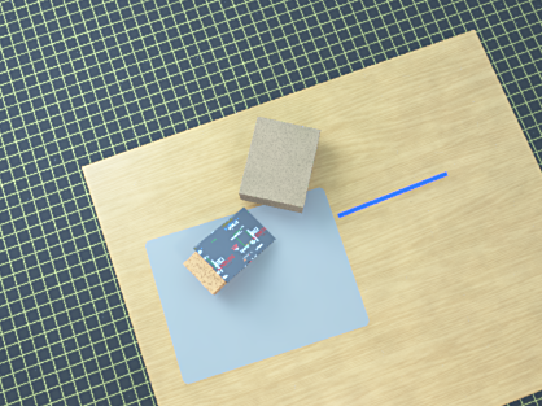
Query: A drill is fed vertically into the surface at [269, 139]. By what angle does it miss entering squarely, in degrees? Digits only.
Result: 0
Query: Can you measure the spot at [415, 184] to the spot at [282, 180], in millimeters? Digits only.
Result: 279
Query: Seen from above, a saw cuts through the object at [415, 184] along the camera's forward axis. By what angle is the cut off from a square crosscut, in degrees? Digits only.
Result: 21
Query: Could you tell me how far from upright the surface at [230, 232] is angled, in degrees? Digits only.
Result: 70
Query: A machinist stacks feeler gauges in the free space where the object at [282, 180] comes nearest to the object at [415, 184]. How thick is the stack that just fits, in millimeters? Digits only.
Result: 70
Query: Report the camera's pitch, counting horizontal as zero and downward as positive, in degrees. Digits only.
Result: 76
